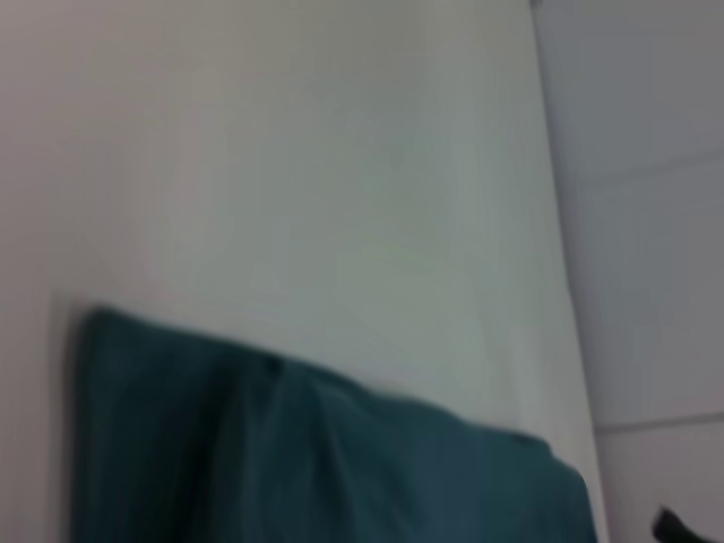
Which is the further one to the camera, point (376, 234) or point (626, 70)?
point (626, 70)

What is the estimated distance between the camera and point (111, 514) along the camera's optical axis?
0.590 feet

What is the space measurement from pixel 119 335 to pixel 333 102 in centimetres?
21.6

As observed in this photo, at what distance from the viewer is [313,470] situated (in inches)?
9.07

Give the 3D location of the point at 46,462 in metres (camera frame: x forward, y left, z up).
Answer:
(0.167, 0.074, -0.045)

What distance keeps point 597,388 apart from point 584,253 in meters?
0.203

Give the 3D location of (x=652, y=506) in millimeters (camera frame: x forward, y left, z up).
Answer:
(880, -376, -292)

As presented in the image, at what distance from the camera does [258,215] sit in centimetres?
27.7

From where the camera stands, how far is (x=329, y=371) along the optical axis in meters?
0.295

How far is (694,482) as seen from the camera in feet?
2.840

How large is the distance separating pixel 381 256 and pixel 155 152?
0.178 m

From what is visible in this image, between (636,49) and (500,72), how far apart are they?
0.372m

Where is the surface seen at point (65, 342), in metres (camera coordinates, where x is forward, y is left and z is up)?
(0.179, 0.075, -0.017)

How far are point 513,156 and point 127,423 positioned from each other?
701 millimetres

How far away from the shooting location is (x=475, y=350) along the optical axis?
20.17 inches

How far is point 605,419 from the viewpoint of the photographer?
94.2 cm

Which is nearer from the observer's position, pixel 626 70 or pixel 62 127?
pixel 62 127

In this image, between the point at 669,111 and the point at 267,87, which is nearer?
the point at 267,87

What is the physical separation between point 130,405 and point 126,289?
34mm

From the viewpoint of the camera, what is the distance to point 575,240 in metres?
1.048

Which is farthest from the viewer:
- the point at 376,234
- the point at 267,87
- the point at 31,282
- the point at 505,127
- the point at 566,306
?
the point at 566,306

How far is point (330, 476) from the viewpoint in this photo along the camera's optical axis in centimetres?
23.8

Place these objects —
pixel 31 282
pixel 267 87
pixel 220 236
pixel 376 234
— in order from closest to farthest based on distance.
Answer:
pixel 31 282
pixel 220 236
pixel 267 87
pixel 376 234
